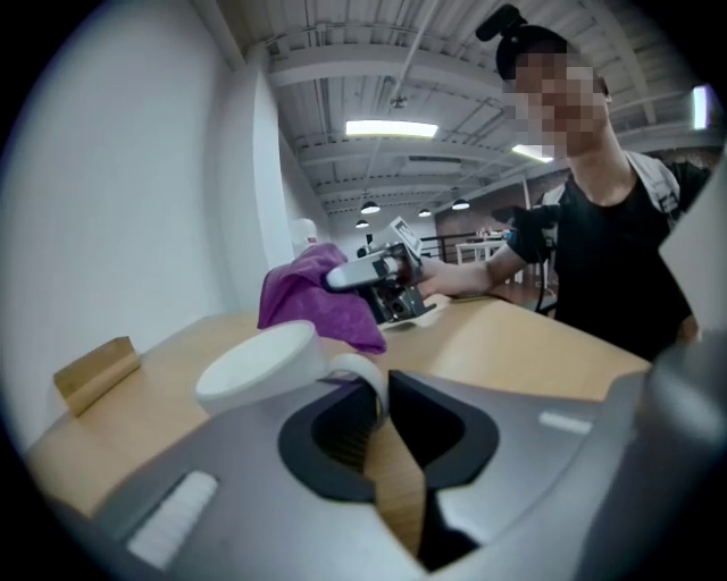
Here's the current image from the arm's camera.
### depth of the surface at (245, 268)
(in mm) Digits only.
863

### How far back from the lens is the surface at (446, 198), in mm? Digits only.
4950

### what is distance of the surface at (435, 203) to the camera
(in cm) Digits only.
513.5

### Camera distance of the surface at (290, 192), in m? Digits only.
2.293

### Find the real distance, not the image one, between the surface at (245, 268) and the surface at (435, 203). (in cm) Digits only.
578.5

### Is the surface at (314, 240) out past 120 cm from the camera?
yes

